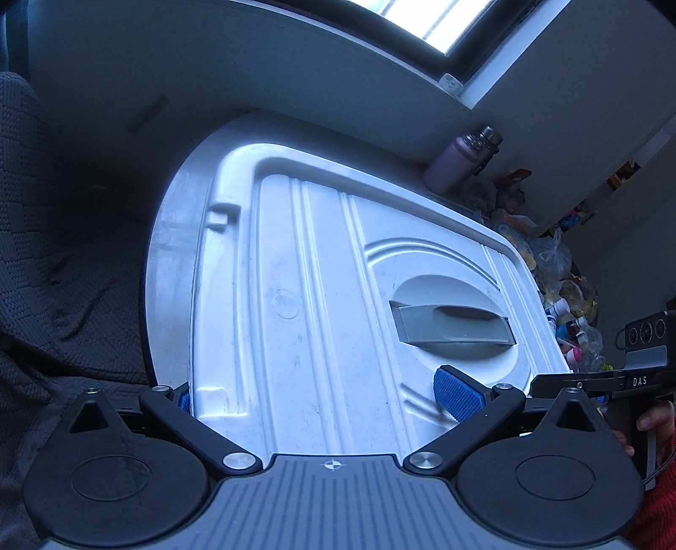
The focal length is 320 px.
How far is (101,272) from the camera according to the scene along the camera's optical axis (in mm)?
583

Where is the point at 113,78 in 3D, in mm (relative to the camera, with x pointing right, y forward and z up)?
(-504, 456, 481)

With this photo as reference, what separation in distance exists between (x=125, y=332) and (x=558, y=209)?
1.605m

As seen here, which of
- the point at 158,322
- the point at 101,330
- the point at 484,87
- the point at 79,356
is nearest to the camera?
the point at 158,322

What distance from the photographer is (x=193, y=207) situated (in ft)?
1.417

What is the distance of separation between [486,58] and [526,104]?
0.581 ft

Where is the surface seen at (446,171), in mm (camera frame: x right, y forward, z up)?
(303, 779, 323)

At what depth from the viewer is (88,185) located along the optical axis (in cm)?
62.5

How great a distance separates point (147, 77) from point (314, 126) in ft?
1.439

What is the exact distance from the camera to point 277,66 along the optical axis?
564mm

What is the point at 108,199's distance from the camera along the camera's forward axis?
0.665 m

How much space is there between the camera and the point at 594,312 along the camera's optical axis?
86.3 centimetres

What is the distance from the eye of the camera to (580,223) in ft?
5.869

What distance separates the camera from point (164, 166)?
717 mm

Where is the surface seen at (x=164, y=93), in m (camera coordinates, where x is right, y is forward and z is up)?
(-0.394, 0.545, 0.455)

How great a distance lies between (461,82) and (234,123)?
0.645 meters

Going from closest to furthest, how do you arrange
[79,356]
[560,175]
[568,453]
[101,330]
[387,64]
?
1. [568,453]
2. [79,356]
3. [101,330]
4. [387,64]
5. [560,175]

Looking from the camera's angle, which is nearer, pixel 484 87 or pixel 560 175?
pixel 484 87

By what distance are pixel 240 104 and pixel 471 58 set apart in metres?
0.662

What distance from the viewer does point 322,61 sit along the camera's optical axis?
0.569m

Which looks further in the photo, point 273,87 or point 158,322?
point 273,87

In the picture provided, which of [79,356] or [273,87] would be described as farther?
[273,87]

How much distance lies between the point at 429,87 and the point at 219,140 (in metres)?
0.526
